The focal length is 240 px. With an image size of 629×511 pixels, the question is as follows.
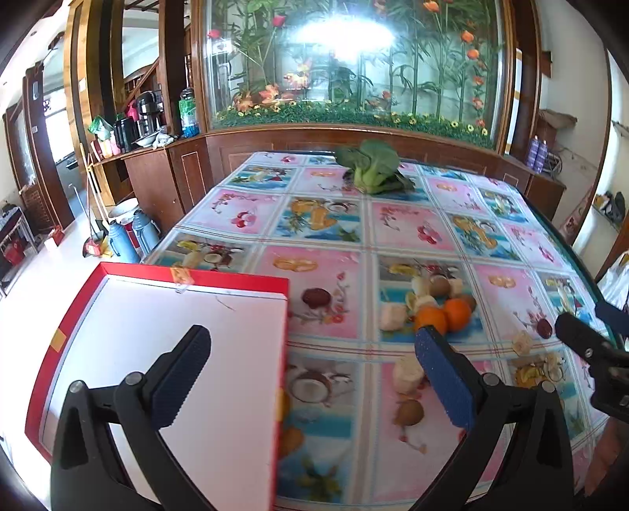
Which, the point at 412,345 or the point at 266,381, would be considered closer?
the point at 266,381

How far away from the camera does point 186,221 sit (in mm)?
345

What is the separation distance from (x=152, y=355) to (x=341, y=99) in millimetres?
1331

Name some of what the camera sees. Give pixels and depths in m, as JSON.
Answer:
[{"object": "oranges", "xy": [441, 316], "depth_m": 0.191}]

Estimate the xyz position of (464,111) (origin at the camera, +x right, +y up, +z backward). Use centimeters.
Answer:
(87.7, 85.1, -99.1)

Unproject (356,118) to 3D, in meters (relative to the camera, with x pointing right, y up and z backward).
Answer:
(0.236, 0.747, -1.110)

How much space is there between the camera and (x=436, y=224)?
1.167 feet

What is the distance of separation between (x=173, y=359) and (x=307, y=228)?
11.24 inches

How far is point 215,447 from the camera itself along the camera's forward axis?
125 mm

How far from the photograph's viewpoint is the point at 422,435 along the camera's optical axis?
0.14m

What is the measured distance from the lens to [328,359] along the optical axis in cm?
19.4

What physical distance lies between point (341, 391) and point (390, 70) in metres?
1.39

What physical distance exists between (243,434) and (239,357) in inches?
2.63

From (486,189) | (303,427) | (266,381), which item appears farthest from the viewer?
(486,189)

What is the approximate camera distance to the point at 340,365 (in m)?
0.19

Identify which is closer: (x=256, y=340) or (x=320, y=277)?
(x=256, y=340)

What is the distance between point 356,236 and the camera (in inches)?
12.92

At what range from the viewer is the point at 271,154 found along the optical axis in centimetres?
61.0
